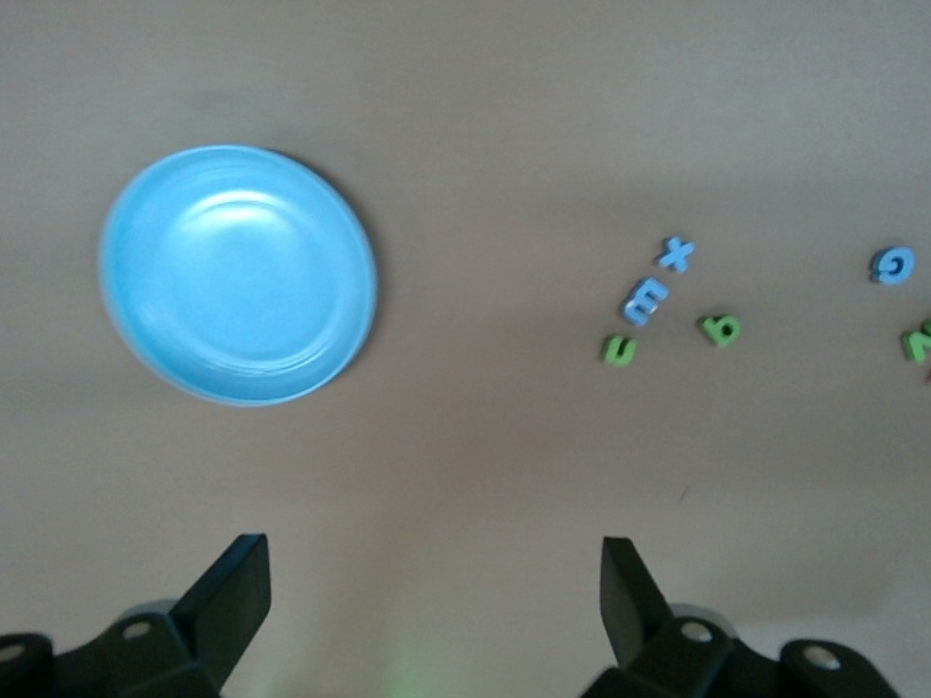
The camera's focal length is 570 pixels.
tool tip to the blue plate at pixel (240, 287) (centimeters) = 34.9
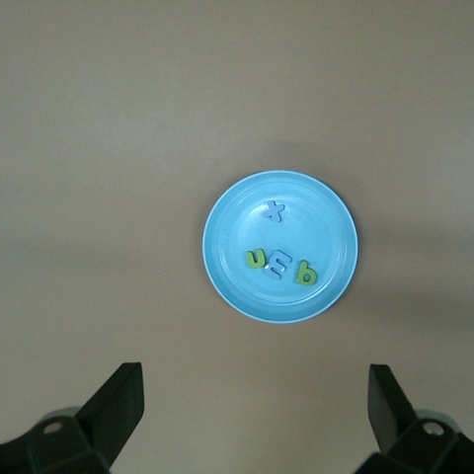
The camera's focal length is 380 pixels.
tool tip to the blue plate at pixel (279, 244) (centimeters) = 35.3
